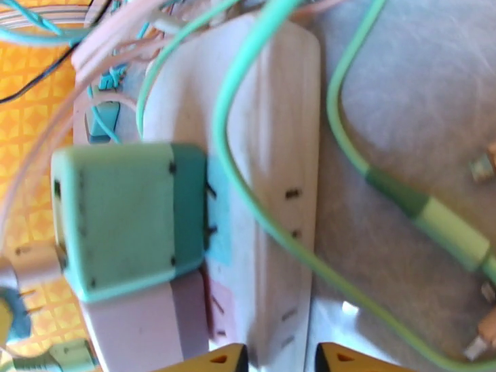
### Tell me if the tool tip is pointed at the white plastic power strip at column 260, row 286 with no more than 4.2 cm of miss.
Yep.

